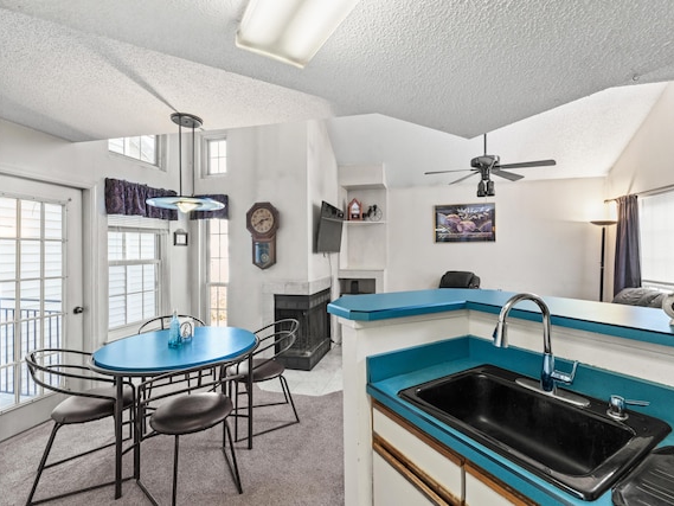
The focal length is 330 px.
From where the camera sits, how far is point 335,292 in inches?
212

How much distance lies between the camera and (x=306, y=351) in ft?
13.4

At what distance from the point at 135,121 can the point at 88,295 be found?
1.79 metres

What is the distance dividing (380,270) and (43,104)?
438 centimetres

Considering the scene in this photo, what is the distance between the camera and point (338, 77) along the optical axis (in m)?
1.74

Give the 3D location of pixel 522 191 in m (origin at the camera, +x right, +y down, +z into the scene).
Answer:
(3.09, -1.02, 5.35)

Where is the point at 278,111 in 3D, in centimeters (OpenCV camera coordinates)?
(-41, -100, 233)

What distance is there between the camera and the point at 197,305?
4563 millimetres

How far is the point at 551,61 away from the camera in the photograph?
151cm

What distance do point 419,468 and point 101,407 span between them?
199 cm

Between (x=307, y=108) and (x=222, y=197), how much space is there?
2.53m

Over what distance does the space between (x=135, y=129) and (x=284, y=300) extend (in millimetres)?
2365

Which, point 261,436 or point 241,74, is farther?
point 261,436

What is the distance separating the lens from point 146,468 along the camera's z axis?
7.17 ft

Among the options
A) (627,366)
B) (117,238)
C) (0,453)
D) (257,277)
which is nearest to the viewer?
(627,366)

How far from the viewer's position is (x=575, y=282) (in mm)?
5157

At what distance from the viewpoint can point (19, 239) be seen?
2.69m

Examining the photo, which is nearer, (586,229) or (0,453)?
(0,453)

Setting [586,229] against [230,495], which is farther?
[586,229]

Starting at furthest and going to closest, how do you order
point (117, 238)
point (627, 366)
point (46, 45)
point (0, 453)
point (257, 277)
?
point (257, 277) > point (117, 238) > point (0, 453) > point (46, 45) > point (627, 366)

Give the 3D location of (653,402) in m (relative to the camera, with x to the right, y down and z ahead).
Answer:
(1.01, 0.48, 1.02)

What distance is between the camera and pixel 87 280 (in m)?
3.20

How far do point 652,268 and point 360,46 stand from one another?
16.7 ft
